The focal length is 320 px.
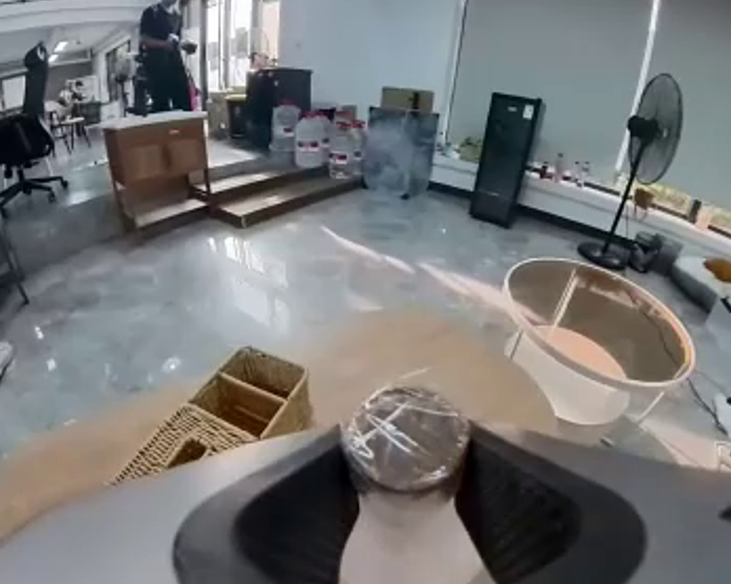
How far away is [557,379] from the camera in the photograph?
908mm

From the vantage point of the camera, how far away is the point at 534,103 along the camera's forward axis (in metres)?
1.946

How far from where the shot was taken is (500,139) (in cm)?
221.7

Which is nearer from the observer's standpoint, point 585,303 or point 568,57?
point 585,303

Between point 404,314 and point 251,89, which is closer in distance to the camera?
point 404,314

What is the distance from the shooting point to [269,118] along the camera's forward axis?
3143 mm

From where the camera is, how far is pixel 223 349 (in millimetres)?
1291

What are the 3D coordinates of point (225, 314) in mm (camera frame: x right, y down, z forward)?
(-667, 111, 1482)

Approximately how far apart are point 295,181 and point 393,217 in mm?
1043

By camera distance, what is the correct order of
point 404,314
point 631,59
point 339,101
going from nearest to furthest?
point 404,314, point 631,59, point 339,101

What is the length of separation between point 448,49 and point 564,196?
1.901 metres

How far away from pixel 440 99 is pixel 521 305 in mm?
2817

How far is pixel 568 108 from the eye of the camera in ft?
7.592

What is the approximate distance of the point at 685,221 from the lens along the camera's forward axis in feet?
6.789

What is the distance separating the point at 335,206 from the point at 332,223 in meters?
0.349

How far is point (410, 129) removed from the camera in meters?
2.672

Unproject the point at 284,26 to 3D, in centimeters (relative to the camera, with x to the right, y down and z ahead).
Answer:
(-119.9, -356.4, 346.2)
